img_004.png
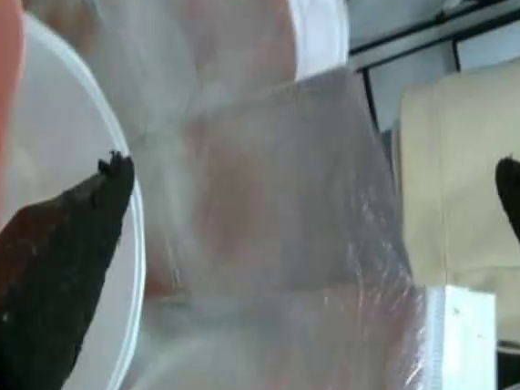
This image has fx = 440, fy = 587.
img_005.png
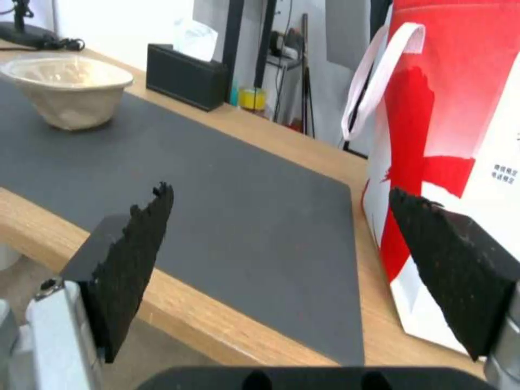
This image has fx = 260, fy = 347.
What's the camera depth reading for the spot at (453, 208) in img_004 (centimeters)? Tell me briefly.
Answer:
About 66.6 centimetres from the camera.
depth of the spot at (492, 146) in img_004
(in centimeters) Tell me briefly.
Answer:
I'd estimate 64.0 centimetres.
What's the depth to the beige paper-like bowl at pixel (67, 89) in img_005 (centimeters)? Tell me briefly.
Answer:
I'd estimate 38.4 centimetres.
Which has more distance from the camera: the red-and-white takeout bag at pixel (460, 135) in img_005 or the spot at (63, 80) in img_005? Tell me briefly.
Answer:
Farther: the spot at (63, 80) in img_005
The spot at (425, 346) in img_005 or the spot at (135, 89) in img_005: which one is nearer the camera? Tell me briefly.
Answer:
The spot at (425, 346) in img_005, I think.
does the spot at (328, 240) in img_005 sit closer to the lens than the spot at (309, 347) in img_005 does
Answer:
No.
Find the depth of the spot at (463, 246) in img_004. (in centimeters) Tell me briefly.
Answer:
65.5 centimetres, roughly.
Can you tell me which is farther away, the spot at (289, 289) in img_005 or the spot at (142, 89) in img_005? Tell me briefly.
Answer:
Probably the spot at (142, 89) in img_005.
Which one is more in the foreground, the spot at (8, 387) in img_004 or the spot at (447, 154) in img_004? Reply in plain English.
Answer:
The spot at (8, 387) in img_004, by the look of it.
